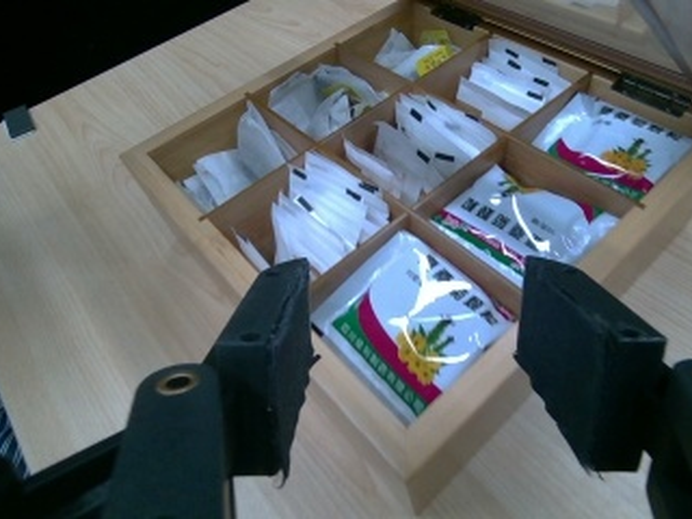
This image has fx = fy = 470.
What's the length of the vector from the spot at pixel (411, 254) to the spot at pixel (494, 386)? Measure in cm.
6.8 cm
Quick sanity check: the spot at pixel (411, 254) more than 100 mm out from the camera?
yes
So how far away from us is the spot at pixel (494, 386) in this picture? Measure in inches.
6.2 in
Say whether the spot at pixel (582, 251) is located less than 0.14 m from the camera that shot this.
no
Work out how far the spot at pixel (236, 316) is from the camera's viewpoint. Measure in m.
0.081 m
